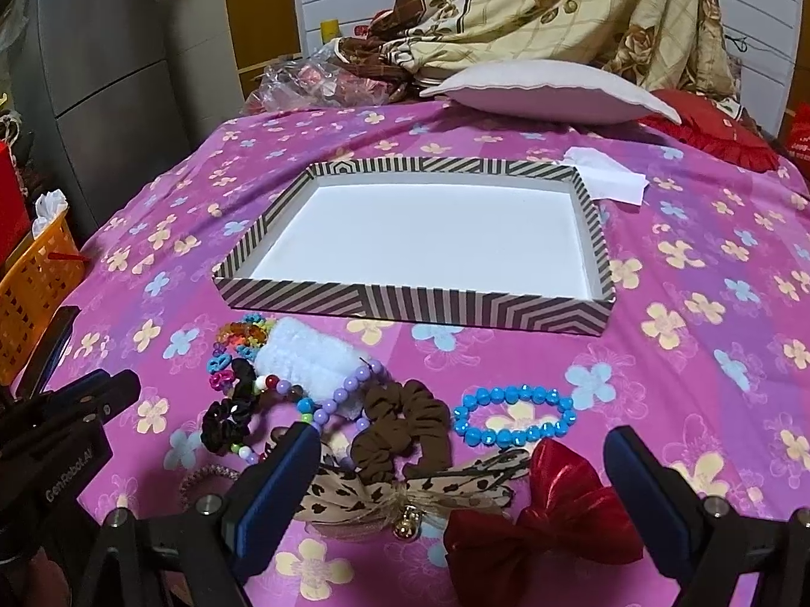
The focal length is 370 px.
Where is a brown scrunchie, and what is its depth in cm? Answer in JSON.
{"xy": [423, 422], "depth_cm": 19.6}
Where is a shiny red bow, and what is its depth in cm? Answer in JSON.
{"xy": [573, 514], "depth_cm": 15.6}
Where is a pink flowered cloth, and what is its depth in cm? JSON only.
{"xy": [751, 354], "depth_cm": 24.5}
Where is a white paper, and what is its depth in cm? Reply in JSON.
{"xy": [607, 177], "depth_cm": 40.1}
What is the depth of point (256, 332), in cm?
25.5
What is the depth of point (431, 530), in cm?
17.7
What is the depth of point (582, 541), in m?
0.150
